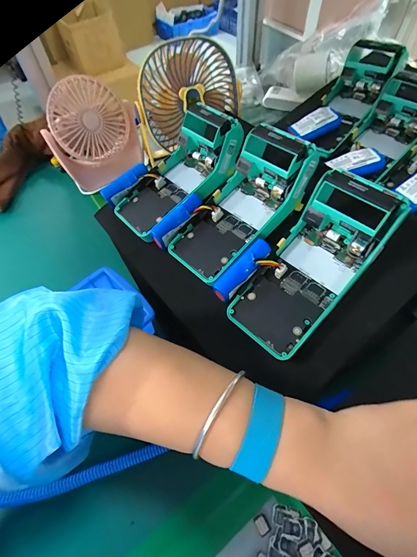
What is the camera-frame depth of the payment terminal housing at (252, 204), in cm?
32.1
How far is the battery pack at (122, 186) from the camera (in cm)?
37.6
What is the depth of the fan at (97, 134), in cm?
45.9
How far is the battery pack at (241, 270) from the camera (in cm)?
28.8
